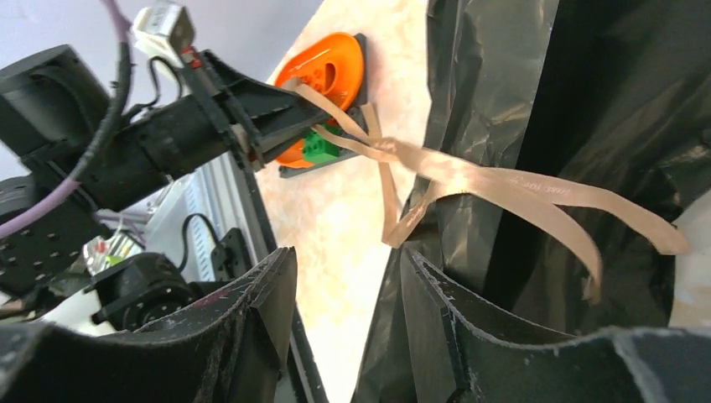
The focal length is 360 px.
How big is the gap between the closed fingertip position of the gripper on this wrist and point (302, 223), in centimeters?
25.5

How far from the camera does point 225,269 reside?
464 mm

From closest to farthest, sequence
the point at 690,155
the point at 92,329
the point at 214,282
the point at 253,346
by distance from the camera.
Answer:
1. the point at 253,346
2. the point at 690,155
3. the point at 92,329
4. the point at 214,282

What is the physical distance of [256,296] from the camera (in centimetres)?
9.1

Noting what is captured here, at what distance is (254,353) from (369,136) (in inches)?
11.10

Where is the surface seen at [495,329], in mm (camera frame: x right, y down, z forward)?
(27, 24, 68)

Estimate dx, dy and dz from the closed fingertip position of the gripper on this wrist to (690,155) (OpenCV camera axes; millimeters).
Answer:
(143, -41, 0)

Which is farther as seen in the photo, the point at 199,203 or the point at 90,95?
the point at 199,203

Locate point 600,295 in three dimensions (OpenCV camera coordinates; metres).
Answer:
(0.114, 0.042, 0.167)

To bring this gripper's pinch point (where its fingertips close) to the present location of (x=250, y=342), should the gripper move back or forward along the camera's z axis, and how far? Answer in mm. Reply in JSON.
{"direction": "back", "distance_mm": 68}

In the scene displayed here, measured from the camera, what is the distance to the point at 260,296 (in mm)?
92

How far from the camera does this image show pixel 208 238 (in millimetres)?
524

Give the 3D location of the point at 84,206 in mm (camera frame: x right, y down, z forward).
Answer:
(-201, 2, 265)

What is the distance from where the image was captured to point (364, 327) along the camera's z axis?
32.1cm

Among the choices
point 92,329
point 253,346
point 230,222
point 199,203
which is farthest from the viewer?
point 199,203

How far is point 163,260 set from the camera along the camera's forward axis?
374 mm

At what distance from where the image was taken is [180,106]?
0.954 feet

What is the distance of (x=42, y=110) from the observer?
232mm

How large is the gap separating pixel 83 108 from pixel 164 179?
76 mm

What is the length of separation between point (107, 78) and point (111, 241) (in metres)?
0.352

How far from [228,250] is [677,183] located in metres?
0.444

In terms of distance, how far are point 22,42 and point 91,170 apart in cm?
27.8

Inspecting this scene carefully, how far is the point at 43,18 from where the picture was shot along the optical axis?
15.52 inches

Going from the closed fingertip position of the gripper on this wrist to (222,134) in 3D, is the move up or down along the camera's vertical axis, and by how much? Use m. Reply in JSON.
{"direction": "up", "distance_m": 0.075}

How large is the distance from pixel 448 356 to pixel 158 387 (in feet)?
0.170

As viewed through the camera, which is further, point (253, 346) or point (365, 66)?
point (365, 66)

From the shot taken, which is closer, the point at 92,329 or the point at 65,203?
the point at 65,203
